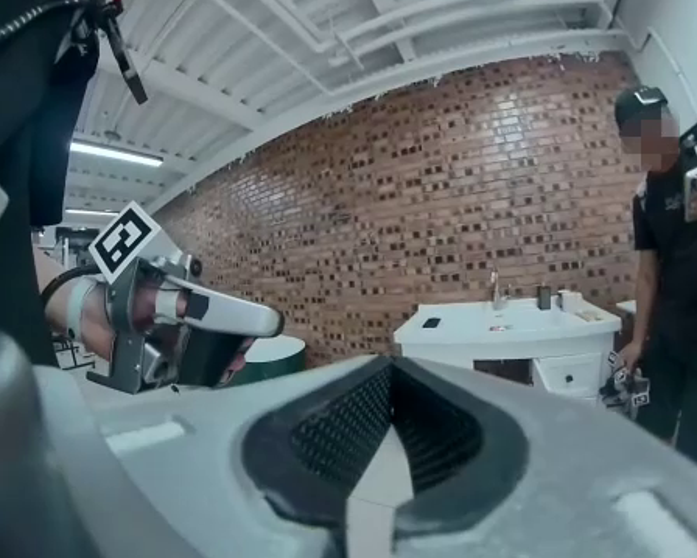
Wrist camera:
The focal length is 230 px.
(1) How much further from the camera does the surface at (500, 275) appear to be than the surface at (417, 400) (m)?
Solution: The surface at (500, 275) is farther by 1.14 meters.
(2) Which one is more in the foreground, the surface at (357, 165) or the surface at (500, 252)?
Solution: The surface at (500, 252), it seems.
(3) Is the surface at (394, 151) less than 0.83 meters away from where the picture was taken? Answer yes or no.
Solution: no
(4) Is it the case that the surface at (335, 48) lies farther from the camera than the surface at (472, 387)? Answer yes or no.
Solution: yes
